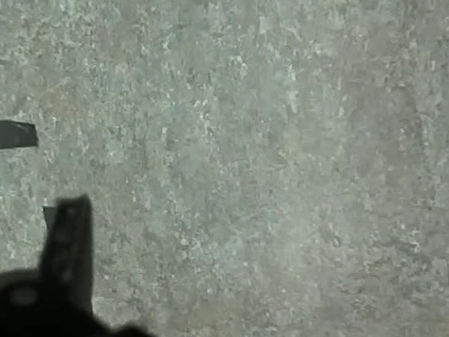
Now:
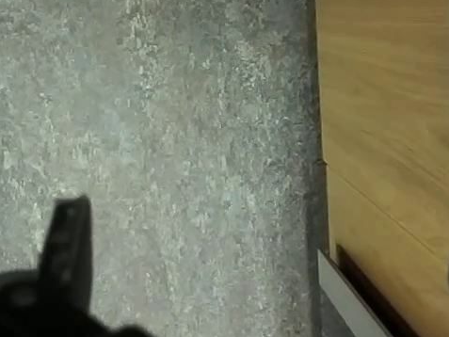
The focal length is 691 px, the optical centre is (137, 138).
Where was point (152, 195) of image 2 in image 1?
[410, 52]
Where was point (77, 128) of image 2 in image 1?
out of view
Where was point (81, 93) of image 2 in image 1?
out of view
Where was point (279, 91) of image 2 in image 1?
out of view
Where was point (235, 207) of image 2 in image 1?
out of view
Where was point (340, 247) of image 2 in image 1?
out of view
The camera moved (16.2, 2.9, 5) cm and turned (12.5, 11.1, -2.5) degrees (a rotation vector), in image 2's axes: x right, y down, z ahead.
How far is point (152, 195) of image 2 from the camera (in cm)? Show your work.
In image 1: (410, 52)
Lens distortion: small
With the camera's turn undone = (410, 52) rotated by (-12.5, -11.1, 2.5) degrees = (264, 213)
Parallax in x = 264 - 152 = 112 px
Pixels from centre = 264 - 137 = 127 px
Depth = (focal length × move right - pixels from centre × move ahead) / parallax = (691 × 16.2 - 127 × 5) / 112 = (11194.2 - 635) / 112 = 10559.2 / 112 = 94.3 cm
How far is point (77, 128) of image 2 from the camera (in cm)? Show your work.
In image 1: out of view, so can't triangulate
Depth by eye ≈ 92.1 cm
